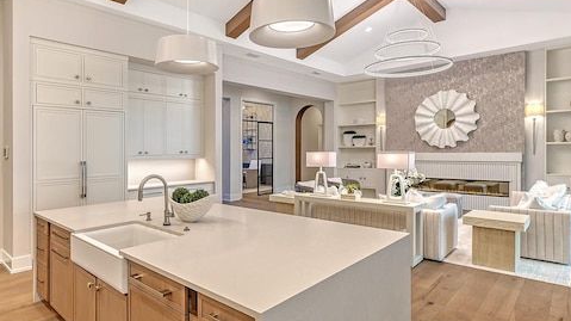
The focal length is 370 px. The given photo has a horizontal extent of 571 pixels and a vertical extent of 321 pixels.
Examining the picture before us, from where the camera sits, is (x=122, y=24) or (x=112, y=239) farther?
(x=122, y=24)

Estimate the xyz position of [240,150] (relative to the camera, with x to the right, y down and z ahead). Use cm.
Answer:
(-111, -24, 882)

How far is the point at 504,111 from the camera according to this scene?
734 centimetres

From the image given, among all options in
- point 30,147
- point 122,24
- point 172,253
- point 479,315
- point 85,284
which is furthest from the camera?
point 122,24

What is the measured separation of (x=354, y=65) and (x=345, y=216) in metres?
5.14

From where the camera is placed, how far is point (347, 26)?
671cm

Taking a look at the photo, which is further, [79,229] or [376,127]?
[376,127]

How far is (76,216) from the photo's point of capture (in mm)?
2581

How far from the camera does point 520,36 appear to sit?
6.80 m

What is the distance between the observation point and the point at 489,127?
7.52m

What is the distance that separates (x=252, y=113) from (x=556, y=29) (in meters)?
6.52

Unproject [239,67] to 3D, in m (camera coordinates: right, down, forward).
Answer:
(-0.88, -1.74, 6.79)

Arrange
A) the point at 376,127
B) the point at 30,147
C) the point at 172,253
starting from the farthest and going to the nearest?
the point at 376,127 → the point at 30,147 → the point at 172,253

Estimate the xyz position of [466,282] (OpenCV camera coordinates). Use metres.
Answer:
(1.69, 1.13, 3.67)

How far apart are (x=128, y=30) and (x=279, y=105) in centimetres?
611

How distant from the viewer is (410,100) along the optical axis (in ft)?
27.8

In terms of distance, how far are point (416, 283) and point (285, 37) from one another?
2.68m

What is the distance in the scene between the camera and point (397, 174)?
4.47 meters

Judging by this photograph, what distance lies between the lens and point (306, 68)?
7.90m

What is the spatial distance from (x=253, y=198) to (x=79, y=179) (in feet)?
17.1

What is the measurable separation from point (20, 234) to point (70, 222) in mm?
1991

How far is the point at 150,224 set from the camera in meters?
2.35

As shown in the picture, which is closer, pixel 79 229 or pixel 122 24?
pixel 79 229
